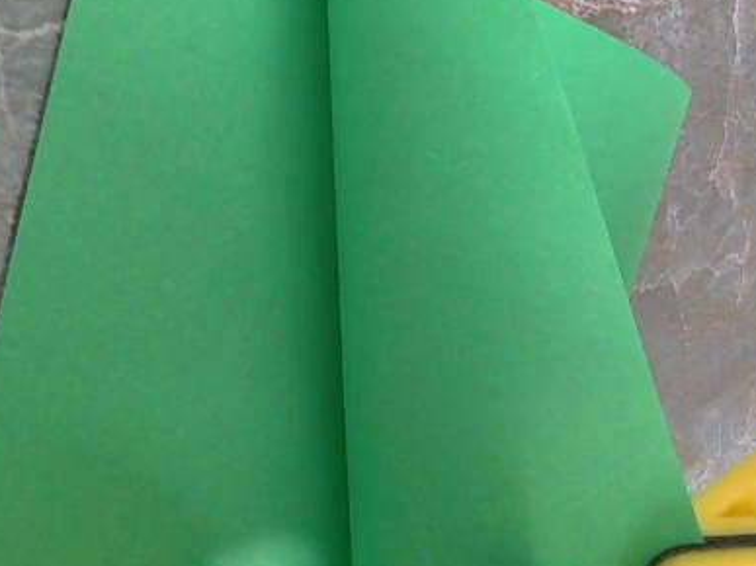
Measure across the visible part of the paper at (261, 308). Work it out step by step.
True span ≈ 6.9 cm
Opposite edges: (14, 254), (653, 396)
Span in pixels = √((653 − 14)² + (396 − 254)²) = 655 px
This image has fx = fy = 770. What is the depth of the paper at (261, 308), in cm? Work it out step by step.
Distance = focal length × true span / span in pixels = 770 × 6.9 / 655 = 8.1 cm
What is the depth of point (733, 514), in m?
0.098
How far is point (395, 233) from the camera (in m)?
0.086
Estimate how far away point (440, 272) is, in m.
0.085
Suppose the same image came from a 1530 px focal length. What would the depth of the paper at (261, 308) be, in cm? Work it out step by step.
Distance = focal length × true span / span in pixels = 1530 × 6.9 / 655 = 16.1 cm
